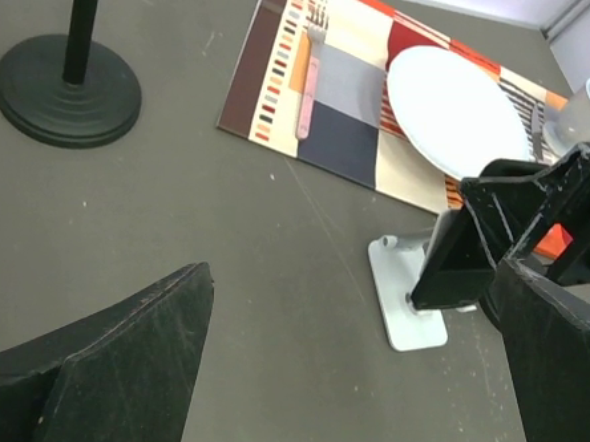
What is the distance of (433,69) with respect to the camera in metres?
0.644

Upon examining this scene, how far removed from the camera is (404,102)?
59.6cm

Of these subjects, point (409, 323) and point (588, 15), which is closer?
point (409, 323)

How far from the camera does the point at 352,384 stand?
1.462 feet

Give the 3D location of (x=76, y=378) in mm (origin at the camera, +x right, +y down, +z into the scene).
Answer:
(-33, 24, 83)

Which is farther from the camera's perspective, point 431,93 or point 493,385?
point 431,93

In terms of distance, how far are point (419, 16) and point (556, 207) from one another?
1.765 ft

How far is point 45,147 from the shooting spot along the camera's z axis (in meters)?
0.438

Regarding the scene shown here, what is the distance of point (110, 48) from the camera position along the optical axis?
50.5cm

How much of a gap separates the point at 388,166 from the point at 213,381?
11.80 inches

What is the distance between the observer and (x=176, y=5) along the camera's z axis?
0.561 m

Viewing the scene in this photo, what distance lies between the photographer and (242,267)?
45.6 cm

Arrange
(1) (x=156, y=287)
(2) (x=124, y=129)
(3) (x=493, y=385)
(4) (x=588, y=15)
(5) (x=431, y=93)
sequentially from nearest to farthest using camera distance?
(1) (x=156, y=287) < (2) (x=124, y=129) < (3) (x=493, y=385) < (5) (x=431, y=93) < (4) (x=588, y=15)

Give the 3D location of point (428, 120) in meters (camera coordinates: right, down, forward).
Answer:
(0.162, -0.123, 0.614)

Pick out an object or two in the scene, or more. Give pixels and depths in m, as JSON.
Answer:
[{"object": "phone", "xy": [452, 263], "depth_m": 0.410}]

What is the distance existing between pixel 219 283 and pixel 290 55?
0.291 meters

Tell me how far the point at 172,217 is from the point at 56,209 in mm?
87

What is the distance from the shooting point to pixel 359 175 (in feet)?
1.809
